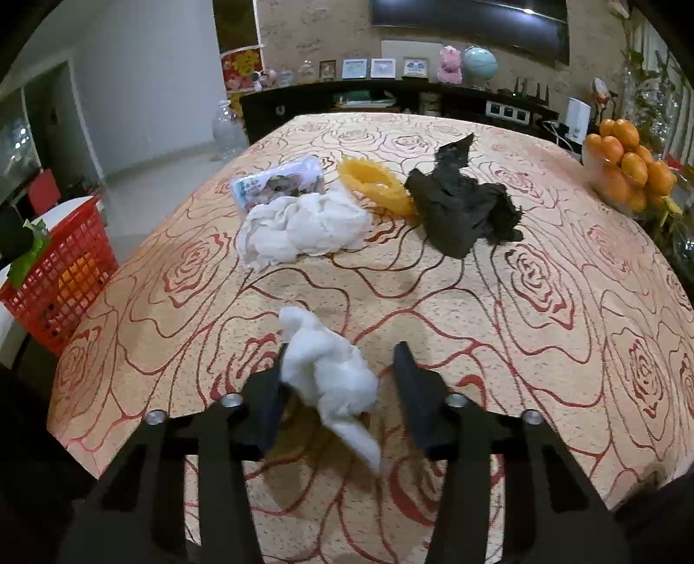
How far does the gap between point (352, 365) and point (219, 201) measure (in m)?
0.247

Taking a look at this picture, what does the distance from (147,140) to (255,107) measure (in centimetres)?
166.3

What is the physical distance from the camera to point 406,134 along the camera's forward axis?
0.391m

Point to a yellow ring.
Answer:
[373,186]

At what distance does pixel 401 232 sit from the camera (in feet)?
0.641

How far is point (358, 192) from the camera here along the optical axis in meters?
0.165

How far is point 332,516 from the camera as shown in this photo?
7.7 cm

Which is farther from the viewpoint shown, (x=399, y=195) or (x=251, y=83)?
(x=251, y=83)

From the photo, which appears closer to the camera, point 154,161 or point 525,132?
point 525,132

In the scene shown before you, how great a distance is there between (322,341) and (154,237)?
0.242m

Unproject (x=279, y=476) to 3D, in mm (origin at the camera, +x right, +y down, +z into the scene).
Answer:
(-28, 80, 89)

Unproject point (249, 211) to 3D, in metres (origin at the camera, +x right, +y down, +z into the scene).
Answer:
(-0.065, -0.050, 0.169)

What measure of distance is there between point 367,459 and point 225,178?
34.2cm

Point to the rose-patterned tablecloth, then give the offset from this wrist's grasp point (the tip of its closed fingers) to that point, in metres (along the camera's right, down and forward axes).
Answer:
(564, 303), offset (0.149, -0.024, 0.007)

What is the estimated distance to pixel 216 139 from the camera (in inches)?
60.47

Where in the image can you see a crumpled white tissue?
(330, 364)

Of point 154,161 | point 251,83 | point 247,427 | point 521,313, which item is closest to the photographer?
point 247,427

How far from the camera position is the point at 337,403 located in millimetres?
92

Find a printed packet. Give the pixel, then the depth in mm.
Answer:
[278, 184], 173 mm

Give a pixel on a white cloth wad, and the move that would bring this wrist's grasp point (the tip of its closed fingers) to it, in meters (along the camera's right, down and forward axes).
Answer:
(304, 225), offset (-0.024, -0.071, 0.021)

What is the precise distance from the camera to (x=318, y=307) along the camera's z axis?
15.2 centimetres

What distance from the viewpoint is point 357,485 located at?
86mm

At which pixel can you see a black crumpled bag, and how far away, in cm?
(464, 208), 14.3 cm
